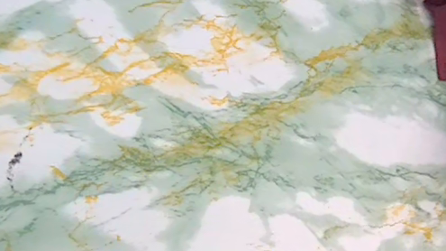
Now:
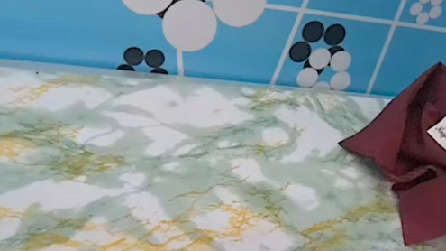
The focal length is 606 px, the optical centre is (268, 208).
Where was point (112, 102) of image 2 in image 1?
out of view
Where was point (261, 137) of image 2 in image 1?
out of view
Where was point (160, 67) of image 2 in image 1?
out of view
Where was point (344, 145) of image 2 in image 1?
out of view
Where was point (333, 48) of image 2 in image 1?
out of view
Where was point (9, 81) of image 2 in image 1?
out of view
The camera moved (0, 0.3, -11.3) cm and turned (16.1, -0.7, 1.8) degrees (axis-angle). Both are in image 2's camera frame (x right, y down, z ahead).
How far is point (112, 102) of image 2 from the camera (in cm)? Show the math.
Match in image 1: out of view, so can't triangulate
Estimated depth: about 57.5 cm
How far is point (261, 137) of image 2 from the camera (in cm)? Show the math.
Match in image 1: out of view, so can't triangulate
Estimated depth: about 59.9 cm
